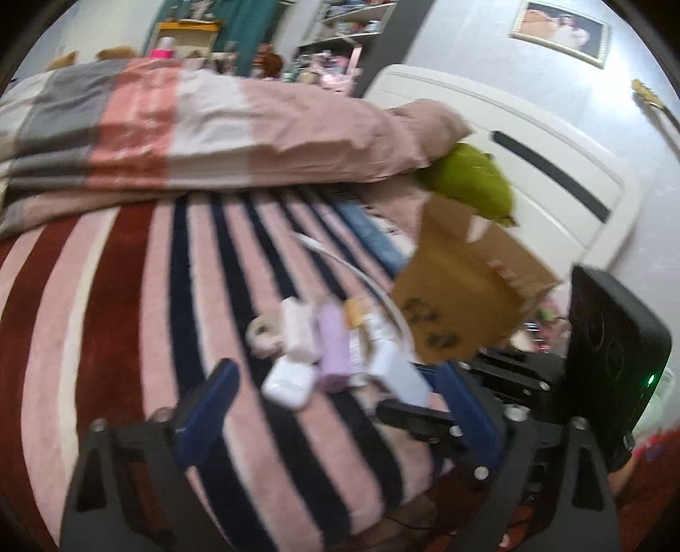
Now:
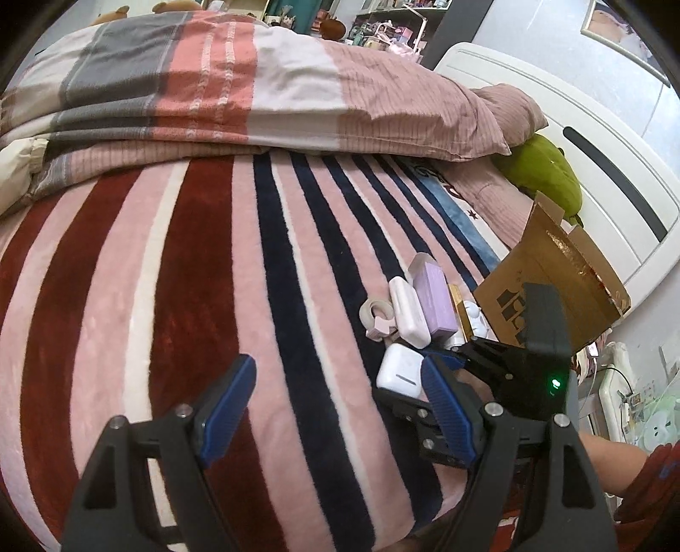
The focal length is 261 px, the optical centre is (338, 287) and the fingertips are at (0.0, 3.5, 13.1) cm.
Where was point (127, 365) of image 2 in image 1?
[61, 380]
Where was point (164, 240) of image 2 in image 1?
[93, 276]
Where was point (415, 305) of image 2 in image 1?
[302, 323]
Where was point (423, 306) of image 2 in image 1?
[311, 323]
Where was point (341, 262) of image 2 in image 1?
[237, 288]
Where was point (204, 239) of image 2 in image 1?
[123, 275]
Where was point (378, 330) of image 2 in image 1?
[262, 347]
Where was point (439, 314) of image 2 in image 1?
[324, 328]
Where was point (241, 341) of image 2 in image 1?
[144, 359]
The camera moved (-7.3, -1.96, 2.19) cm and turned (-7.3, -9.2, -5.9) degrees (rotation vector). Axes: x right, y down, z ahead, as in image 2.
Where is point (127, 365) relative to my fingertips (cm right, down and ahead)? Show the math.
In image 1: (61, 380)
Lens distortion: too large to triangulate
Depth by eye ≈ 14.2 cm
Right of the camera ≈ -15.9 cm
Down from the camera ≈ 5.9 cm
From the fingertips = (right, down, depth) - fingertips = (-15.9, 5.9, 14.2) - (0.0, 3.5, 13.1) = (-15.9, 2.4, 1.1) cm
Between the fingers? no
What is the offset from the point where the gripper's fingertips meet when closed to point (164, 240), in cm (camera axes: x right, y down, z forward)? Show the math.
In image 1: (93, 276)
Lens distortion: too large to triangulate
Depth by eye ≈ 22.3 cm
Right of the camera ≈ -18.1 cm
Down from the camera ≈ -4.9 cm
From the fingertips = (right, down, depth) - fingertips = (-18.1, -4.9, 22.3) - (0.0, 3.5, 13.1) = (-18.1, -8.4, 9.2) cm
Between the fingers? no
